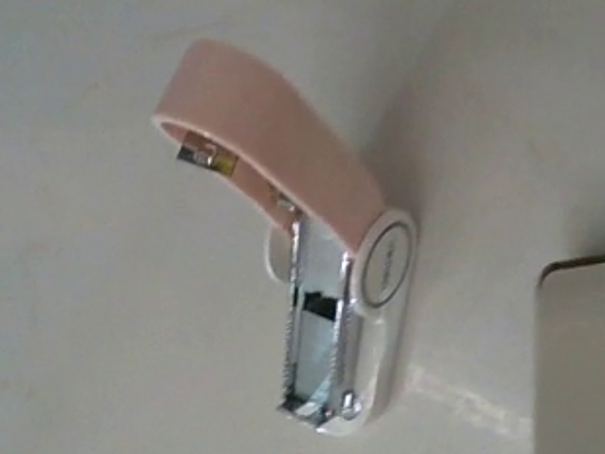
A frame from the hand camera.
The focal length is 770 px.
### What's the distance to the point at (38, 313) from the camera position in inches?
11.2 in.

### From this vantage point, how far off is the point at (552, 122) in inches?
6.4 in.

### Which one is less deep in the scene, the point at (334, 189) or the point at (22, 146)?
The point at (334, 189).

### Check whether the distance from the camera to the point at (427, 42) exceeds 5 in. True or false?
True.

